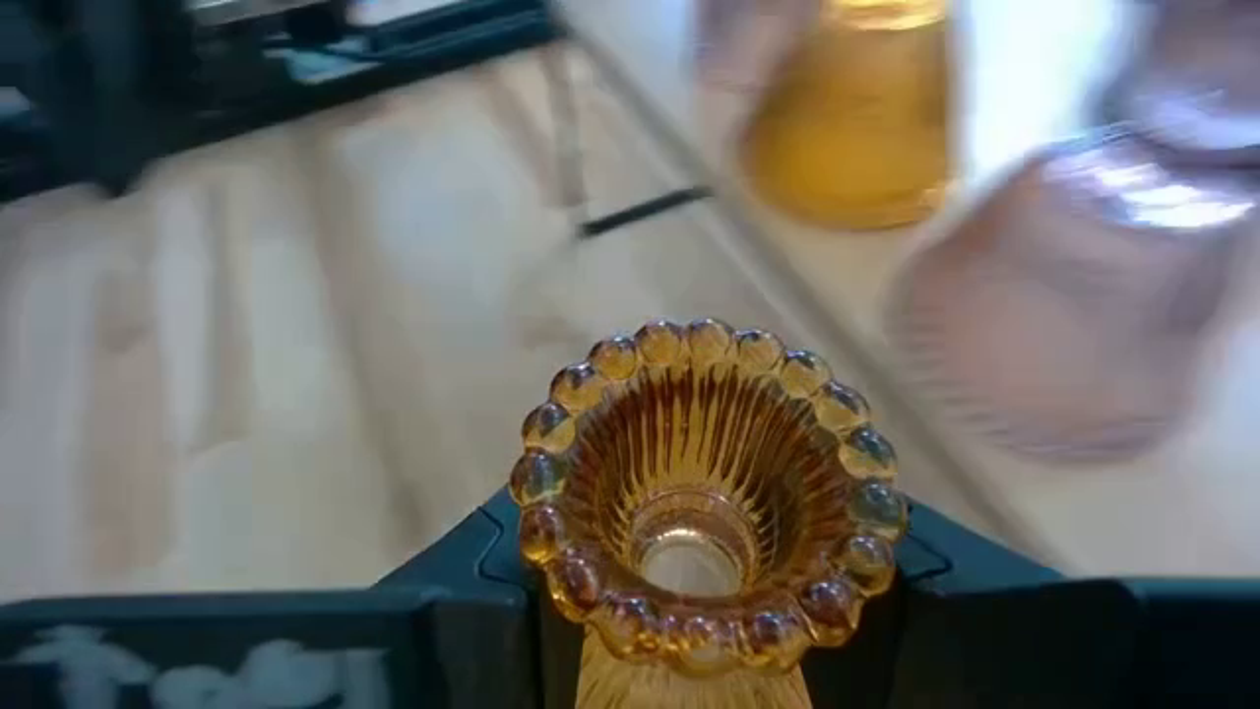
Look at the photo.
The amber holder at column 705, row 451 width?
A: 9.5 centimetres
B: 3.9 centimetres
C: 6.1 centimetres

B

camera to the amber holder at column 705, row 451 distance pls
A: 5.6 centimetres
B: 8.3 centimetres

B

